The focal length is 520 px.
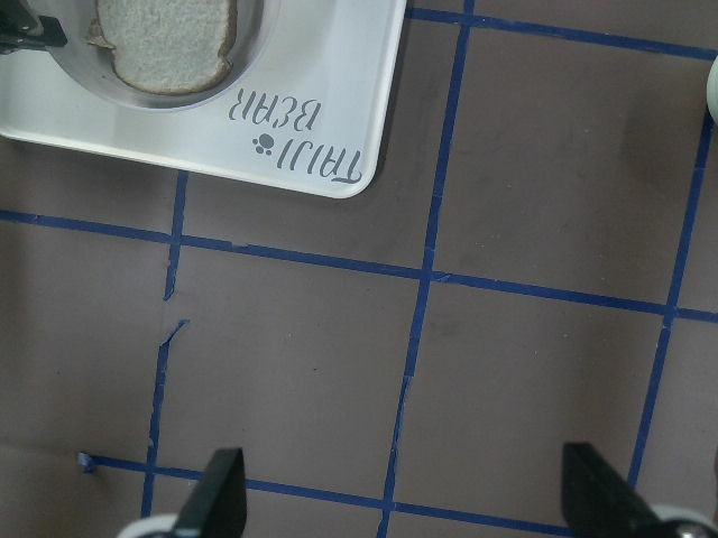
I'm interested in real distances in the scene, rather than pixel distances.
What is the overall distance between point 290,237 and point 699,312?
0.400 meters

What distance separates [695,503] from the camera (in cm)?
51.7

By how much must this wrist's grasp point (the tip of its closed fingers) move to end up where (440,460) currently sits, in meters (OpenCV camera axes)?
(0.064, 0.135, 0.360)

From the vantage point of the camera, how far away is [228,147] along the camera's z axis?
49.2cm

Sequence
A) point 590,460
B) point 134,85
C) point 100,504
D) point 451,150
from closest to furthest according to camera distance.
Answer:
point 590,460 < point 134,85 < point 451,150 < point 100,504

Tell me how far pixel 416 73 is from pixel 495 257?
0.188m

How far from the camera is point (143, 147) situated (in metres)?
0.494

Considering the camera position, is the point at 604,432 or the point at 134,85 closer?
the point at 134,85

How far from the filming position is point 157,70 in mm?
405

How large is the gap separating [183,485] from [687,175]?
0.579m

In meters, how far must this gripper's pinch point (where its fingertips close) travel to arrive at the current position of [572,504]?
0.050

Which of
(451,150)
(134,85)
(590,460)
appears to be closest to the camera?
(590,460)

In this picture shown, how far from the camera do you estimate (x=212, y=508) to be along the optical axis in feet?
0.378

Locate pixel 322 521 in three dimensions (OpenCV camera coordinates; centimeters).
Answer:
(-4.4, 26.3, 53.0)

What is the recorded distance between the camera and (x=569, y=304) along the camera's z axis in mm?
500

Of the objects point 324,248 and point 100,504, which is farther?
point 100,504

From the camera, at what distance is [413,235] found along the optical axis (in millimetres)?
497

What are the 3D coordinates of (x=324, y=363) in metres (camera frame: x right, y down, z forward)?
(-0.040, 0.097, 0.512)

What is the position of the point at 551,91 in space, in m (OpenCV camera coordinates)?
(0.172, -0.161, 0.479)

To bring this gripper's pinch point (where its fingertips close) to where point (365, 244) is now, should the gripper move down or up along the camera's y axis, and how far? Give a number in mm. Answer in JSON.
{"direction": "up", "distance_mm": 80}

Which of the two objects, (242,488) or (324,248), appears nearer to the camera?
(242,488)

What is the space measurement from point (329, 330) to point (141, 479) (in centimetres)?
24.9

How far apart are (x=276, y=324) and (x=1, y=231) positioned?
0.286 m

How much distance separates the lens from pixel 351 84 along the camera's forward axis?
0.483m

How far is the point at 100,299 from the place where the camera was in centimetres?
50.8

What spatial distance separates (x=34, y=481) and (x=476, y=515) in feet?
1.500

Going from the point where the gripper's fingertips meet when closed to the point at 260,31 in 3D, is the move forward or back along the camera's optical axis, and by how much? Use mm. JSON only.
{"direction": "forward", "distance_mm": 231}
